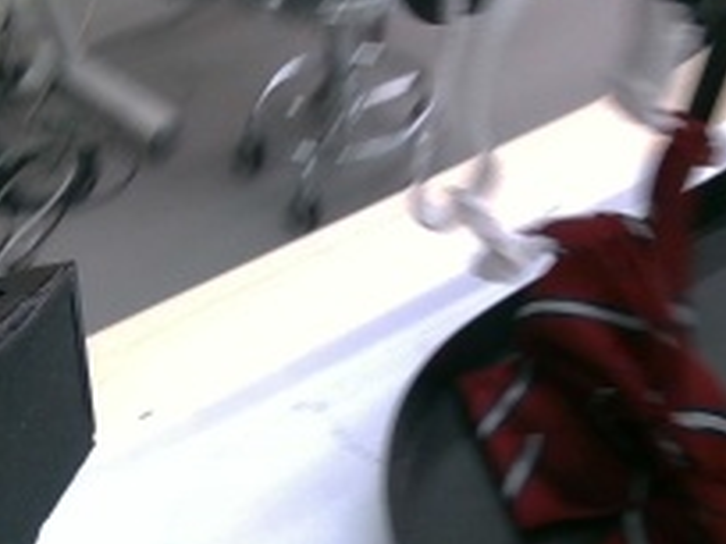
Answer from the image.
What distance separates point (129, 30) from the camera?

76.7in

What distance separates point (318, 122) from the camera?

60.6in

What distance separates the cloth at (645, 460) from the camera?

9.3in

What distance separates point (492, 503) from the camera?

10.2in

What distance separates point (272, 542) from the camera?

10.1in

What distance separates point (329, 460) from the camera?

10.9in

